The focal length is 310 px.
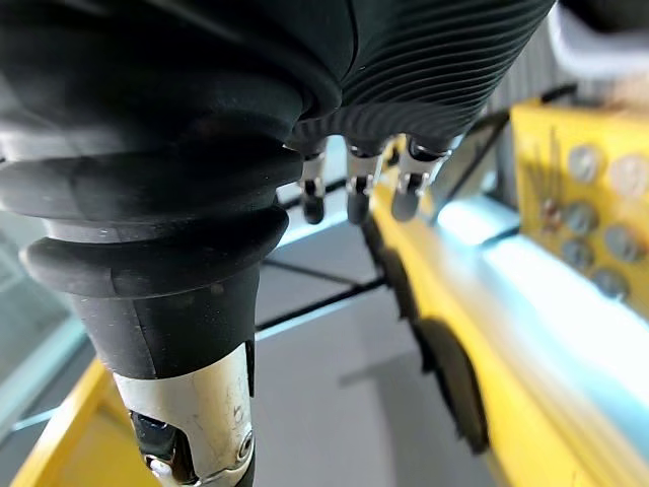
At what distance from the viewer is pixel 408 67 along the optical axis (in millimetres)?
78

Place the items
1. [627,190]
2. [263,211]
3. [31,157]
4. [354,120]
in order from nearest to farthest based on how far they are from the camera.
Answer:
[31,157]
[263,211]
[354,120]
[627,190]

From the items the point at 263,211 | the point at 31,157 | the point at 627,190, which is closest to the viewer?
the point at 31,157

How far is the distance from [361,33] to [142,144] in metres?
0.047

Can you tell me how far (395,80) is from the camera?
83mm

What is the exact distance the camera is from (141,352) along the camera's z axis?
6.8 cm

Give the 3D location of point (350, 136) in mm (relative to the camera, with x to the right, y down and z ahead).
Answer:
(12, -44, 111)

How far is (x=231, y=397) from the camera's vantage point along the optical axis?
0.278 ft

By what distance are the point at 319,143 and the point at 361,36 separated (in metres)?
0.065

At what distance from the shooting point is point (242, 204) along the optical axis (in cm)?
6.1

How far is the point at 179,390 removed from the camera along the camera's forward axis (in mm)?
75

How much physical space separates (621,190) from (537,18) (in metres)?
0.742

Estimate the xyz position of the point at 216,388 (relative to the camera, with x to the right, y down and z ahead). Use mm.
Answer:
(-26, 34, 80)

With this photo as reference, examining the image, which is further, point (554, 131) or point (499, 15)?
point (554, 131)

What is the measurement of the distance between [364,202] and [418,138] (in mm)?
72

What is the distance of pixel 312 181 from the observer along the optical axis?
165 millimetres

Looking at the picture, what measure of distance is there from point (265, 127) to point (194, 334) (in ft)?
0.155

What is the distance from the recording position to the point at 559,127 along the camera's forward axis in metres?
0.681

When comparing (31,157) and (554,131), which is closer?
(31,157)

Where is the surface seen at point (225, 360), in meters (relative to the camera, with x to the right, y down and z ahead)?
(-0.023, 0.027, 0.078)

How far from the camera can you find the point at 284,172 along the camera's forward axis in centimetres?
6.6

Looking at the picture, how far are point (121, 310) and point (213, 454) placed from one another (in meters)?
0.054

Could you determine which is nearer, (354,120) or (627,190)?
(354,120)
